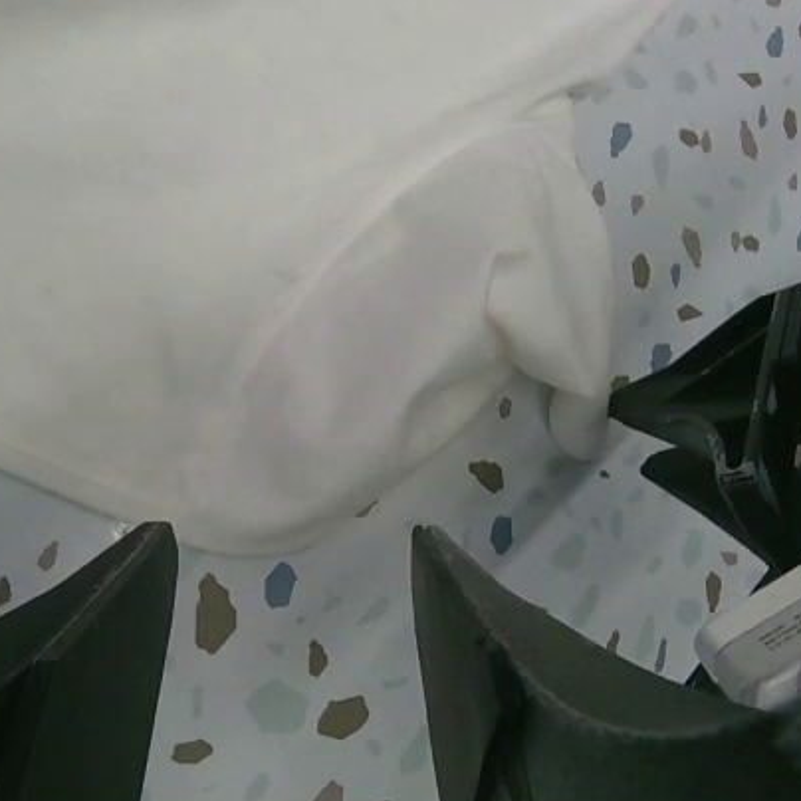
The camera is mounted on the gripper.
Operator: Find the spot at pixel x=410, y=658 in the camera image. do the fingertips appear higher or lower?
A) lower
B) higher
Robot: B)
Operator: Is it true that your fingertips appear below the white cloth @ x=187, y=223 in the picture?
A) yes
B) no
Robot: A)
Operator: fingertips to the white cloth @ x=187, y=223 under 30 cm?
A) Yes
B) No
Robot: A)
